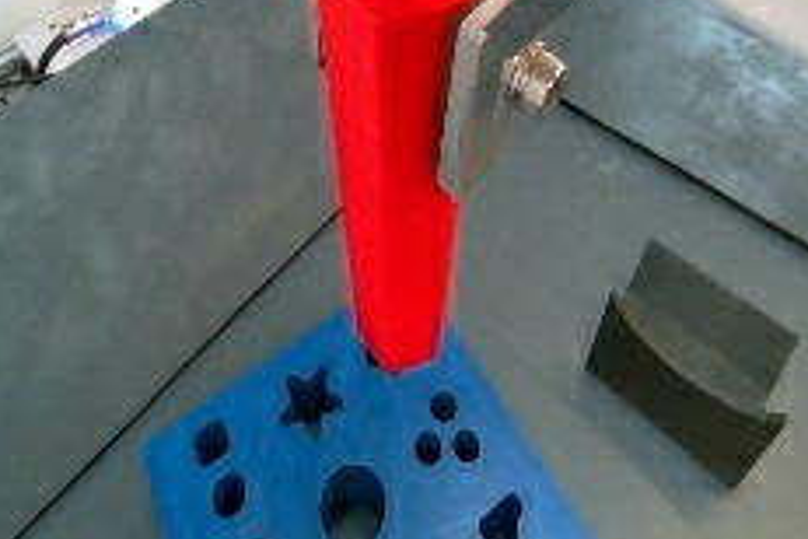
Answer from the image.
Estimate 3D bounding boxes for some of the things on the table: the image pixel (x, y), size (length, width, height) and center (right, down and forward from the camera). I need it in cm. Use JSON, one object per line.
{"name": "dark gray curved block", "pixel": [694, 358], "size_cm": [11.9, 11.0, 6.4], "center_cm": [23.0, 3.0, 45.5]}

